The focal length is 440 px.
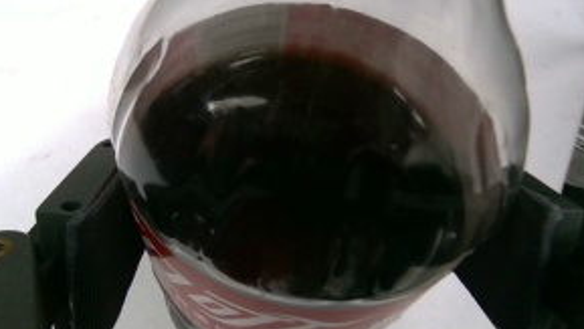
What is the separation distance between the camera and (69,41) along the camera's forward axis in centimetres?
23.8

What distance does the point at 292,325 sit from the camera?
0.072 metres

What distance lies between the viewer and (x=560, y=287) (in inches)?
3.08

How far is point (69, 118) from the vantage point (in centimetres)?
21.1

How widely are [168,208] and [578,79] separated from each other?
29.4cm

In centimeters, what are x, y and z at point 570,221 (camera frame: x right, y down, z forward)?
(4.7, 1.0, 7.9)

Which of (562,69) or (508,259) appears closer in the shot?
(508,259)

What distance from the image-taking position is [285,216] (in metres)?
0.064

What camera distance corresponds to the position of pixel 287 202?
0.208ft

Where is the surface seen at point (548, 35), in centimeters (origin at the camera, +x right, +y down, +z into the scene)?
(16.7, -8.5, 29.9)

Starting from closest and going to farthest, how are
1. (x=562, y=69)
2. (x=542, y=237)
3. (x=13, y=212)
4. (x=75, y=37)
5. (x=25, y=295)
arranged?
(x=25, y=295) → (x=542, y=237) → (x=13, y=212) → (x=75, y=37) → (x=562, y=69)

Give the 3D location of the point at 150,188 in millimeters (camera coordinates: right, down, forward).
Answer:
(-22, 4, 67)

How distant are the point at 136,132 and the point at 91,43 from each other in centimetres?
20.2

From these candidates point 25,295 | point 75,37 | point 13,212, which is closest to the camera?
point 25,295

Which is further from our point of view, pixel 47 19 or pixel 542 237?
pixel 47 19

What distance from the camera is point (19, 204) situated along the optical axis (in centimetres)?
18.4

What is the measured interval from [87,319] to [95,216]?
0.018m

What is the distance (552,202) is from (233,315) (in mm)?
58

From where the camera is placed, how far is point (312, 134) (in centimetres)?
6.3

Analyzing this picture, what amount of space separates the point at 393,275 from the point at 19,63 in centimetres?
23.8

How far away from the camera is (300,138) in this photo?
0.207 ft

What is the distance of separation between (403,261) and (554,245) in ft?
0.103

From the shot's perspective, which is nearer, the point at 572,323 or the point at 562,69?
the point at 572,323
